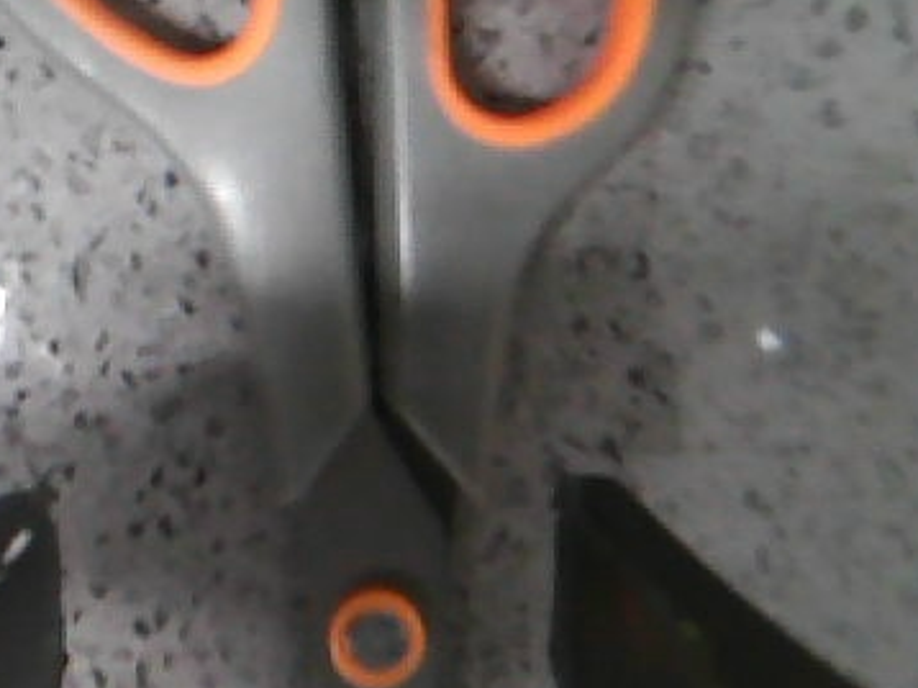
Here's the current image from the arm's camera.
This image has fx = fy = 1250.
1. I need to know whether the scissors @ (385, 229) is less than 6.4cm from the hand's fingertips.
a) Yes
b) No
a)
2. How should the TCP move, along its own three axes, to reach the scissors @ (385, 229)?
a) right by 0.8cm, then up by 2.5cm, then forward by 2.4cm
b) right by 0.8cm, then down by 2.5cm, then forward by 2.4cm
a)
